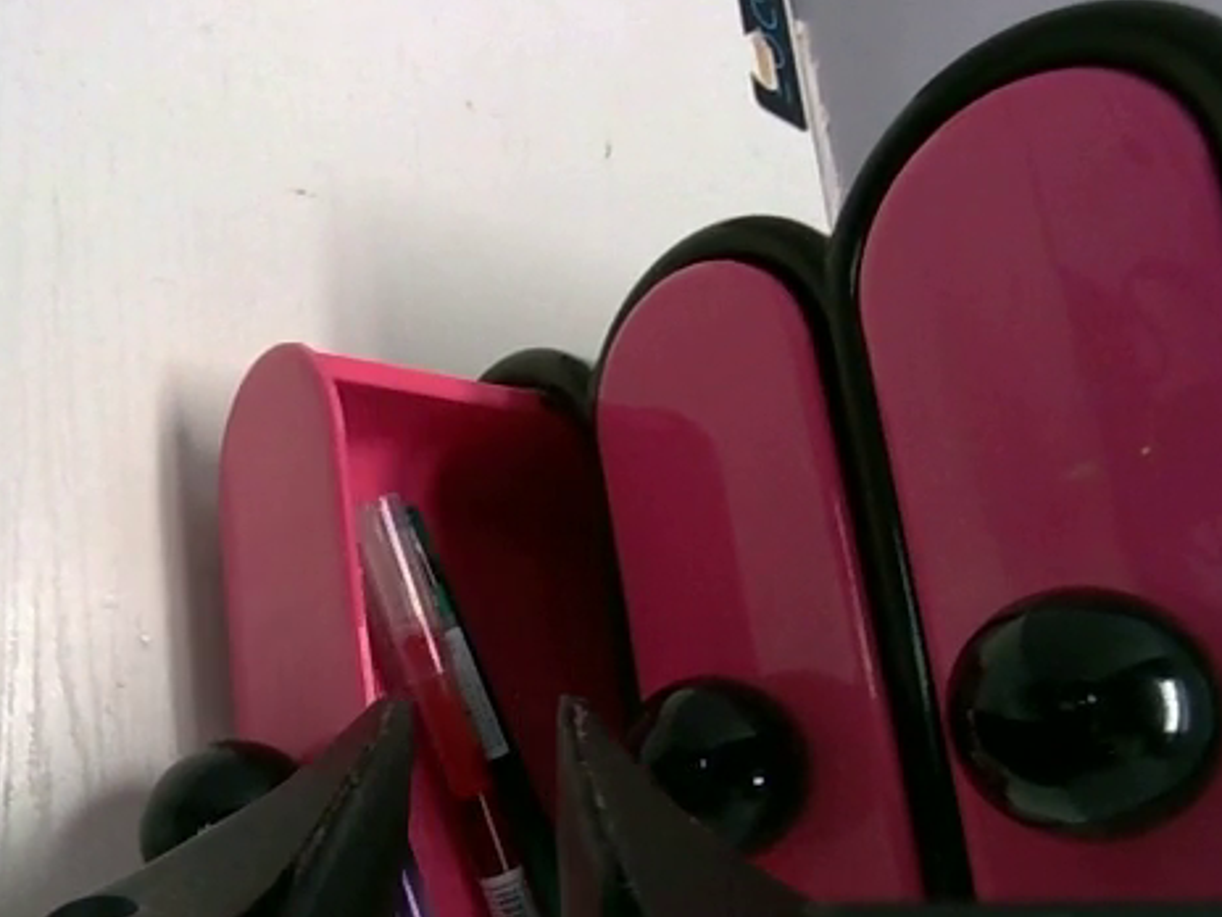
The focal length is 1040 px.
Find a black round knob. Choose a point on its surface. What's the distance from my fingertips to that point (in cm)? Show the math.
Where the fingertips would meet: pixel (481, 726), depth ≈ 14.9 cm
Black round knob: pixel (1089, 707), depth ≈ 11.4 cm
Ahead = object depth − fingertip depth = 11.4 − 14.9 = -3.5 cm
Right of the fingertips ≈ 6.9 cm
Down from the fingertips ≈ -0.6 cm
Total distance = √(ahead² + right² + down²) = √((-3.5)² + 6.9² + (-0.6)²) = 7.8 cm
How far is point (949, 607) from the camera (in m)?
0.148
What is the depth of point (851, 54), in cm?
45.7
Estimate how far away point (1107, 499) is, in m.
0.131
